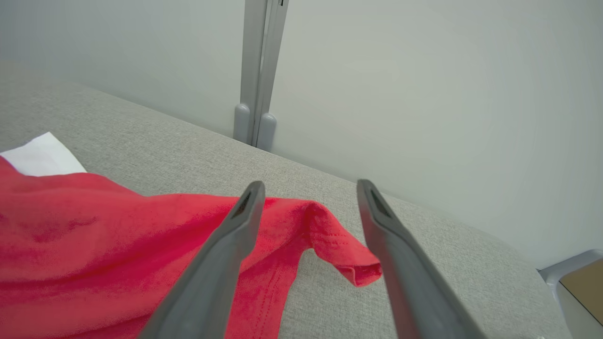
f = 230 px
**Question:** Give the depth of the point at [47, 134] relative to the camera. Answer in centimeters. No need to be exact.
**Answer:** 23 centimeters

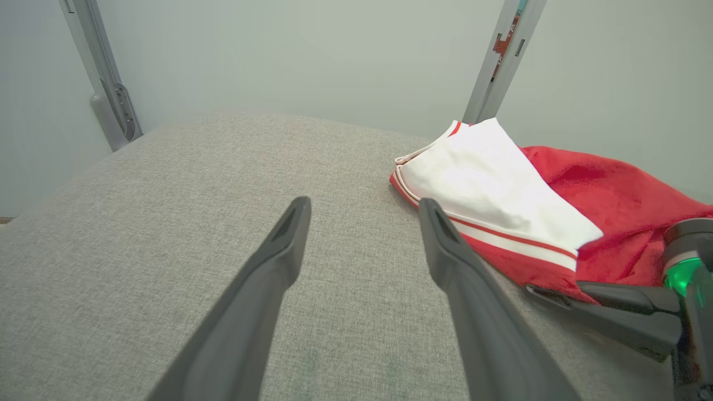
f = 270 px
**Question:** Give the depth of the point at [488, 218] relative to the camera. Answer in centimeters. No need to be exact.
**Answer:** 21 centimeters

